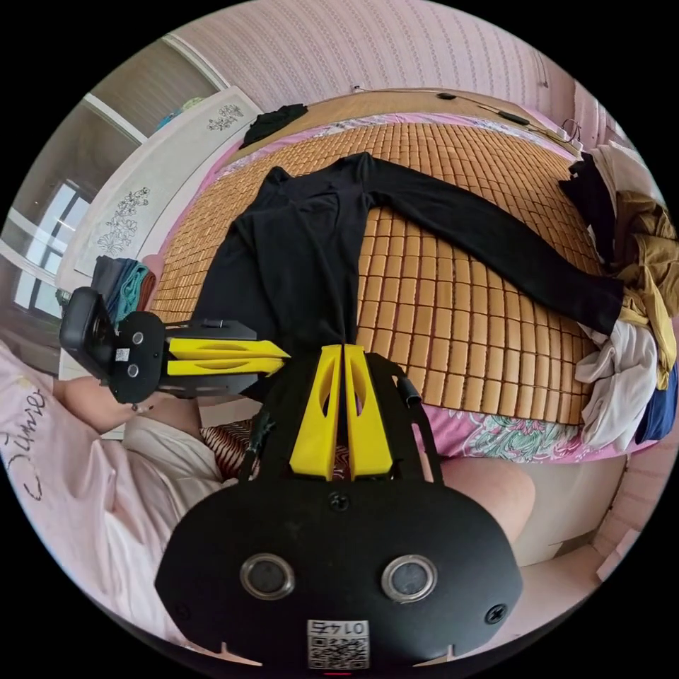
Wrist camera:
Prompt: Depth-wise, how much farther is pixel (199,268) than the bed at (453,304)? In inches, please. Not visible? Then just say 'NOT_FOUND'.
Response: 8.9

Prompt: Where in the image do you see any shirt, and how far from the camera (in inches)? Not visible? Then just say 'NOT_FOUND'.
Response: (304,247), 12.3 inches

